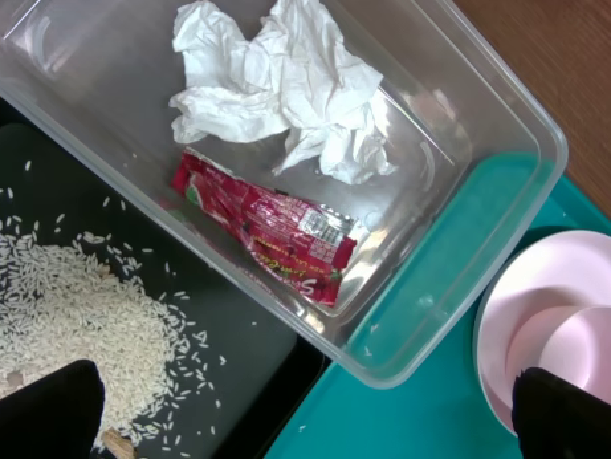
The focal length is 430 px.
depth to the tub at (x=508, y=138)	27.7 centimetres.
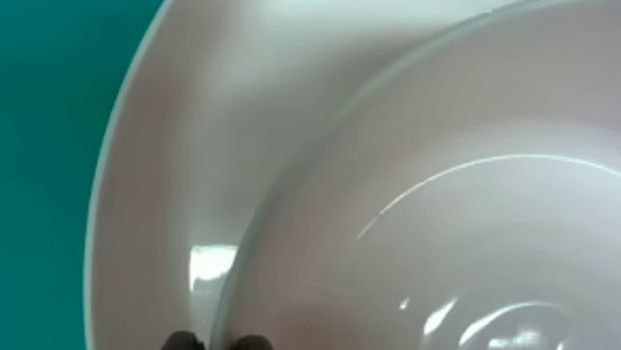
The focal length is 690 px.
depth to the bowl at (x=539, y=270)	13.3 centimetres.
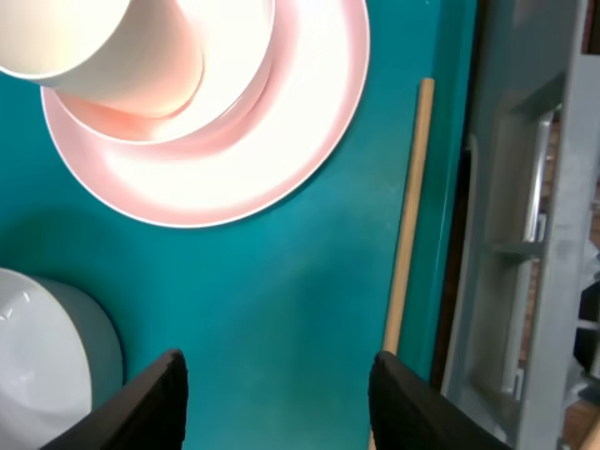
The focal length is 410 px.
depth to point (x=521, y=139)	15.3 centimetres.
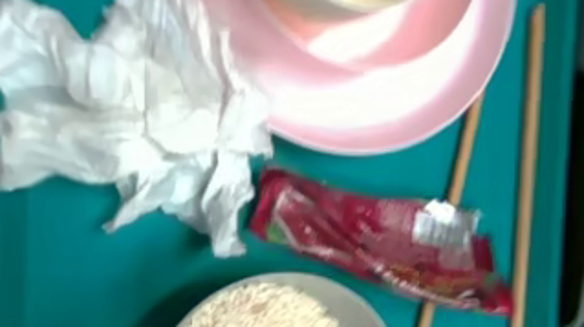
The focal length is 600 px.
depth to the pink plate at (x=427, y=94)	32.6 centimetres.
